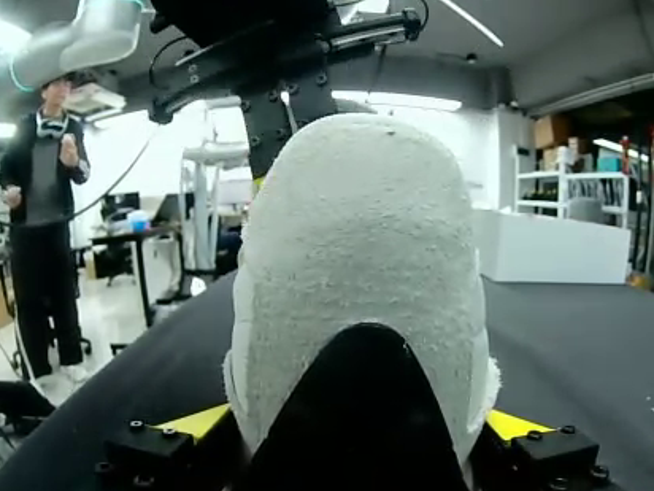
Q: depth of the surface at 521,193
A: about 443.6 centimetres
Q: Which is nearest the camera out of the surface at 435,399 and the surface at 216,177?
A: the surface at 435,399
Q: Kindly provide the distance between the shoe at 361,234 and the surface at 216,177.
A: about 216.6 centimetres
Q: Measure how far the surface at 127,132 and the surface at 377,213 are from each other.
A: about 585.3 centimetres
Q: Calculate the distance from the surface at 521,193 to the surface at 435,399.
A: about 530.5 centimetres
Q: Is the shoe at 361,234 less than 4.5 centimetres away from where the picture was taken? True or false?
A: false
Q: Using depth, how far is the surface at 323,353 from the surface at 505,116?
A: about 547.8 centimetres
